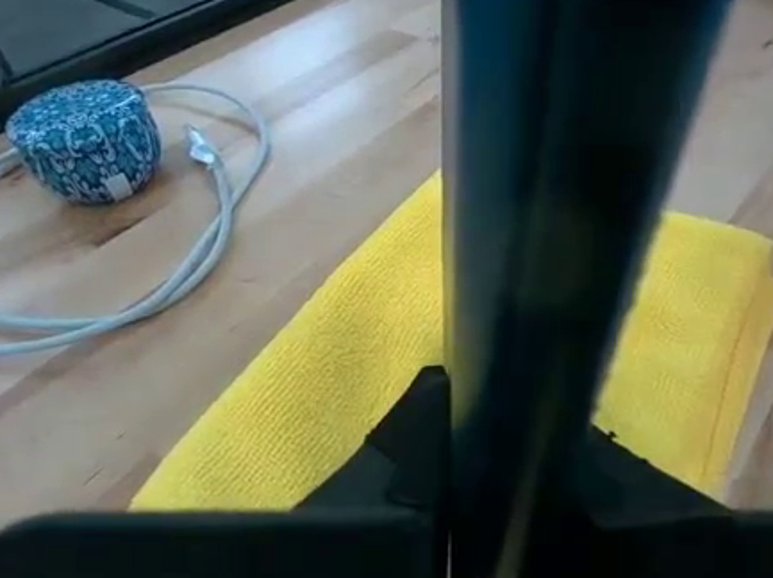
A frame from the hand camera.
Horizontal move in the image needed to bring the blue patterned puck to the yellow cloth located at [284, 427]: right.
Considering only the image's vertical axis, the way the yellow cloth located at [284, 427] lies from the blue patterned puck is down.
